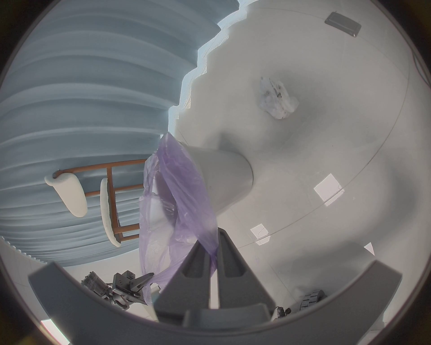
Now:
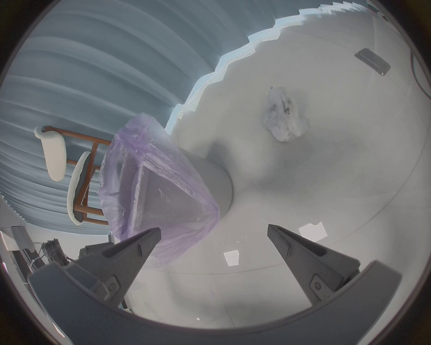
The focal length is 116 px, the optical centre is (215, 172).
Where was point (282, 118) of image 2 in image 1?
[276, 101]
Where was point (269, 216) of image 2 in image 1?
[286, 181]
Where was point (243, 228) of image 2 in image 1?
[269, 195]
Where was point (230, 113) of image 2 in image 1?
[227, 103]
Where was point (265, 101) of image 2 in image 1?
[256, 85]
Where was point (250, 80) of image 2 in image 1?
[236, 68]
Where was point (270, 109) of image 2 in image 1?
[264, 94]
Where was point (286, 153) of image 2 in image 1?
[286, 128]
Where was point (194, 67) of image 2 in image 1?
[176, 67]
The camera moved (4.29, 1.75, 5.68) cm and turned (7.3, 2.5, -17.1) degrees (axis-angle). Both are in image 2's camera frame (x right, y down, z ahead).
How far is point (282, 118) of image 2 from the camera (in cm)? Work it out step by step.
In image 1: (276, 101)
Lens distortion: too large to triangulate
Estimated depth: about 20.5 cm
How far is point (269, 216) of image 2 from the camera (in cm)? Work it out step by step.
In image 1: (286, 181)
Lens distortion: too large to triangulate
Estimated depth: about 22.0 cm
